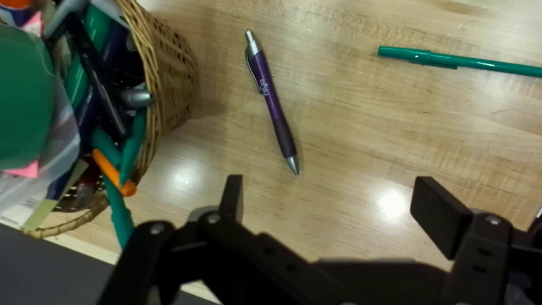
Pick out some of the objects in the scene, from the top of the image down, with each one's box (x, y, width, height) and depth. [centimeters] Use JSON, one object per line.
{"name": "wicker basket", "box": [25, 0, 174, 238], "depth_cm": 23.0}
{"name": "pink paper", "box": [21, 11, 23, 27], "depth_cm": 18.2}
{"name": "black pen", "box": [64, 13, 65, 126], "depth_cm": 18.0}
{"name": "purple pen", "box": [245, 30, 54, 145], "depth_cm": 27.3}
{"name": "green pen", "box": [378, 46, 164, 32], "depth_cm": 25.3}
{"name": "clear plastic bag", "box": [0, 77, 80, 137], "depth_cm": 17.1}
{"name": "green pen", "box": [119, 108, 28, 78], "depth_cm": 17.2}
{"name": "orange pen", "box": [92, 149, 45, 48], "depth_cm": 18.0}
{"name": "pink paper", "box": [3, 160, 36, 18], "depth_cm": 17.2}

